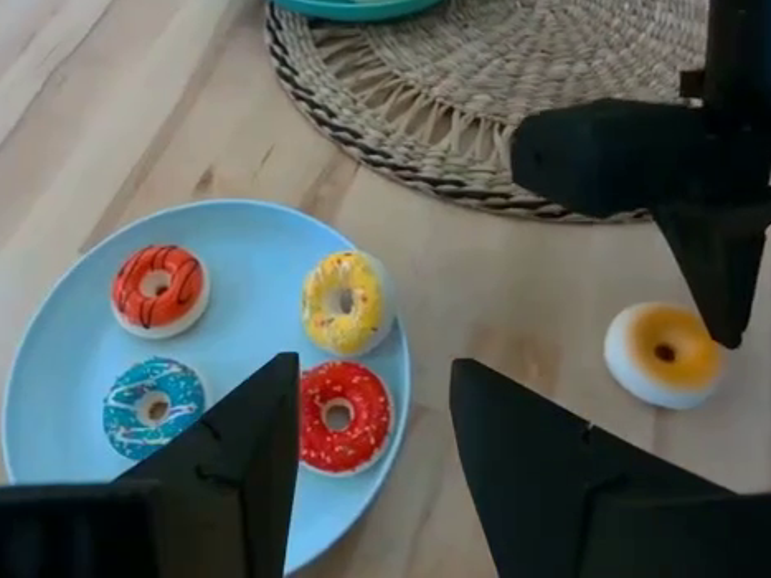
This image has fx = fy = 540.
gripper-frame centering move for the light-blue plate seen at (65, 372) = 14.7 cm to the left, 7.7 cm down.
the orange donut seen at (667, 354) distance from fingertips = 20.0 cm.
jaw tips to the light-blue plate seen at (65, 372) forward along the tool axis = 14.4 cm.
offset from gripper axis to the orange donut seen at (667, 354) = 14.5 cm to the right, 5.7 cm down.
